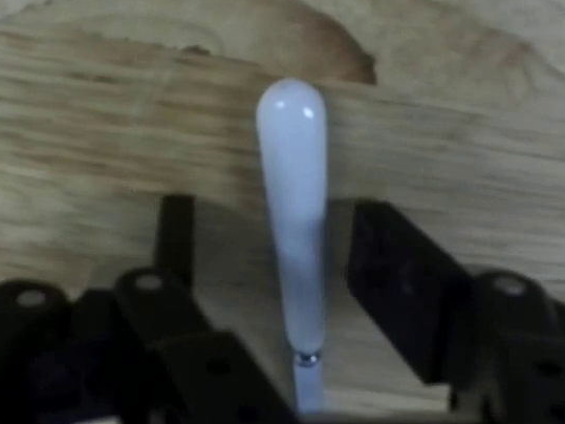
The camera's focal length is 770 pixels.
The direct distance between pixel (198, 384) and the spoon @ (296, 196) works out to 3 inches.
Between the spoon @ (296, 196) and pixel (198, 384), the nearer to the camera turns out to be pixel (198, 384).
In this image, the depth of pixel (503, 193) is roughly 7 inches.
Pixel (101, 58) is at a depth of 6 inches.
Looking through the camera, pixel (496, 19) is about 6 inches away.
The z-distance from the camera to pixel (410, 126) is 7 inches.
